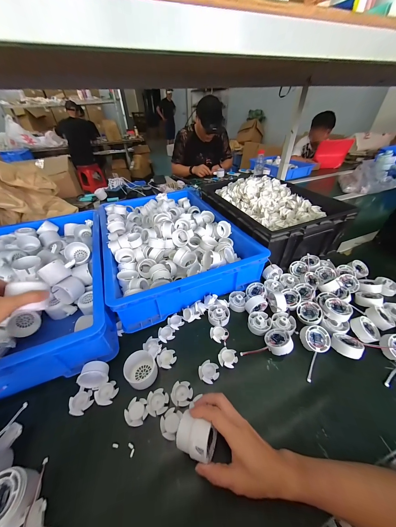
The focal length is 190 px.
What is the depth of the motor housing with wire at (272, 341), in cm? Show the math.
Opposite edges: (240, 352), (290, 353)
Physical size ≈ 10.9 cm
Size in pixels = √((290 - 240)² + (353 - 352)²) = 50 px
Depth = focal length · physical size / size in pixels = 190 · 10.9 / 50 = 41.4 cm
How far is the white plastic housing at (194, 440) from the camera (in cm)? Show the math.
Opposite edges: (178, 427), (214, 449)
Physical size ≈ 6.3 cm
Size in pixels = √((214 - 178)² + (449 - 427)²) = 42 px
Depth = focal length · physical size / size in pixels = 190 · 6.3 / 42 = 28.5 cm
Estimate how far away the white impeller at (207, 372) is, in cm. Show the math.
Opposite edges: (208, 359), (208, 384)
Physical size ≈ 5.1 cm
Size in pixels = 384 - 359 = 25 px
Depth = focal length · physical size / size in pixels = 190 · 5.1 / 25 = 38.8 cm
